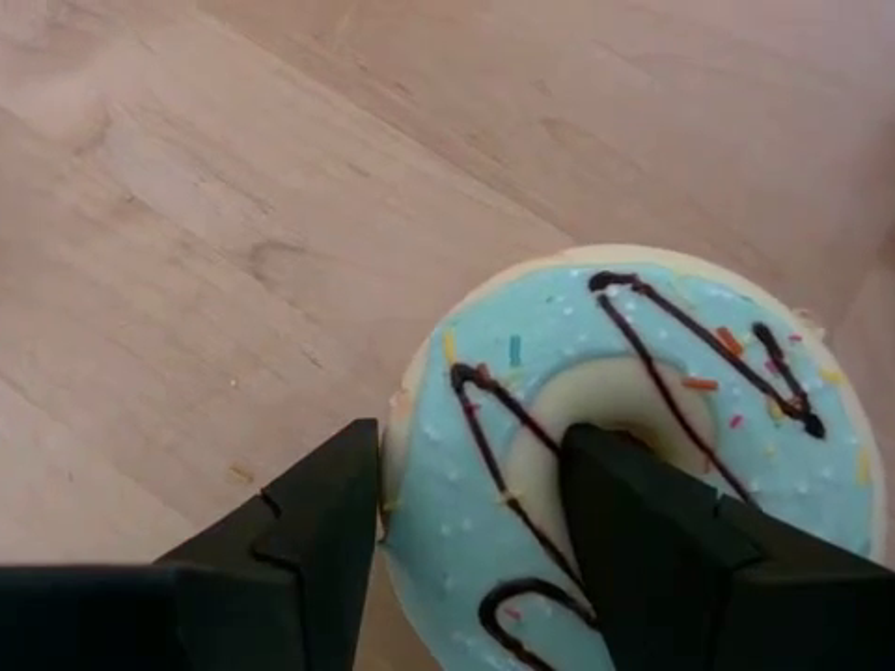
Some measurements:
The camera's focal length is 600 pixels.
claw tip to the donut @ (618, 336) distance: 3.3 cm
